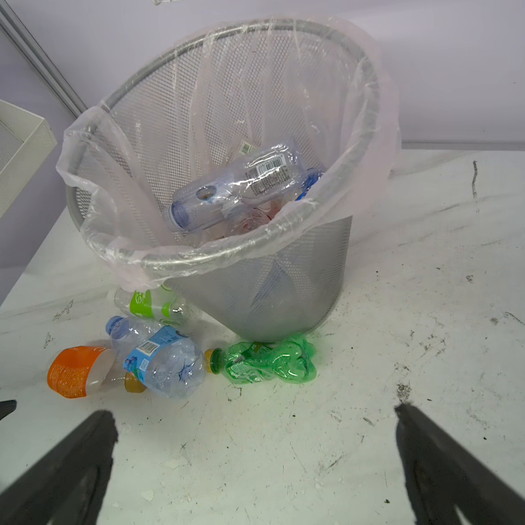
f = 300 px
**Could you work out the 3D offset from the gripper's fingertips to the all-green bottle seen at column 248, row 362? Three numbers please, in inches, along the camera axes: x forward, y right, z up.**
(10.6, -0.1, -2.9)

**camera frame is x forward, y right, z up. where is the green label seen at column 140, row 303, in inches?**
(17.7, -6.6, -2.8)

